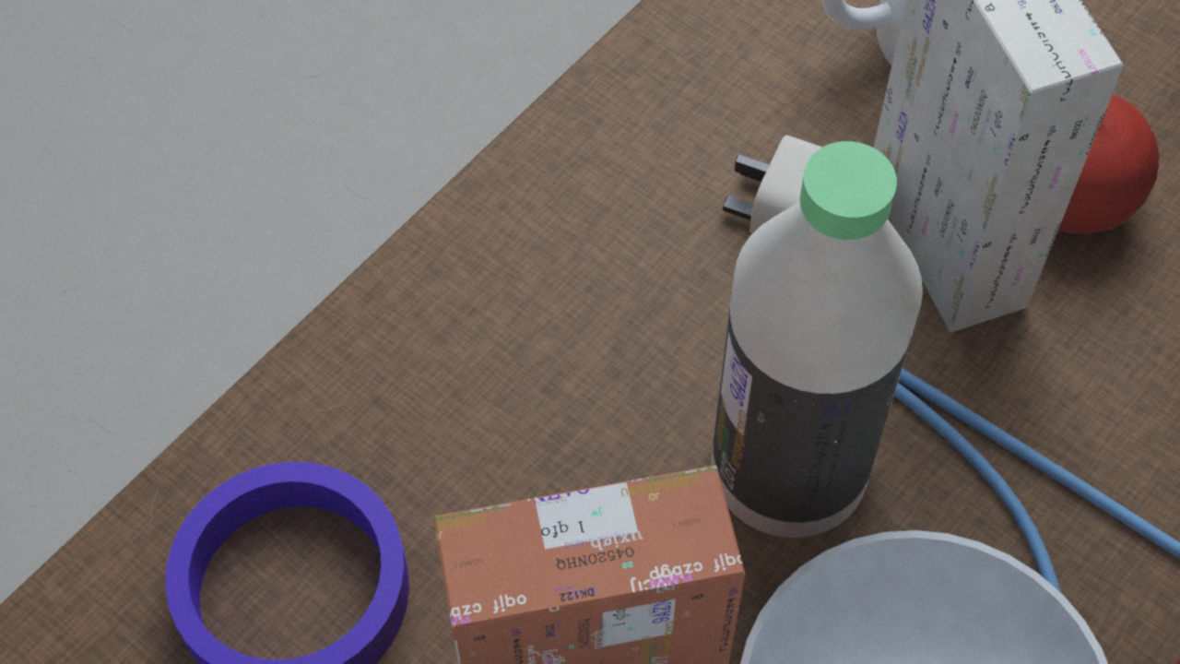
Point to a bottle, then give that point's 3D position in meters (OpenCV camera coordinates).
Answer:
[815, 348], at (0.077, 0.006, 0.611)

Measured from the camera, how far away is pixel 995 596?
0.698 metres

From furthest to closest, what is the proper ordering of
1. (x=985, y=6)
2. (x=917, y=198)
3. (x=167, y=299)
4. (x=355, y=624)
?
(x=167, y=299) → (x=917, y=198) → (x=355, y=624) → (x=985, y=6)

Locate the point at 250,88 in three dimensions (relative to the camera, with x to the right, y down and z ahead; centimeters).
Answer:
(-38.9, -27.8, 204.6)

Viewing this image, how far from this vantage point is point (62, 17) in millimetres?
2100

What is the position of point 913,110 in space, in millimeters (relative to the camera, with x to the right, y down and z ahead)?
(136, -93, 752)

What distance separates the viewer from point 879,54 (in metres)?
0.868

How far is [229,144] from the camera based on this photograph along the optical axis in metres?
2.006

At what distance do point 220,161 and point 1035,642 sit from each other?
146.0 cm

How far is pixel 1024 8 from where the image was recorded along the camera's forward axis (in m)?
0.661

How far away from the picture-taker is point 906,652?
708mm

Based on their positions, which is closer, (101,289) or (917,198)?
(917,198)

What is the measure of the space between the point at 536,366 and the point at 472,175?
10.7 cm

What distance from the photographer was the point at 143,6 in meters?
2.109

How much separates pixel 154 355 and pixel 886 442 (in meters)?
1.250

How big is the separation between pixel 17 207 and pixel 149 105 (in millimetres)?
190

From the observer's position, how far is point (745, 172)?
2.642ft

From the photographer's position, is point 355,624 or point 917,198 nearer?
point 355,624
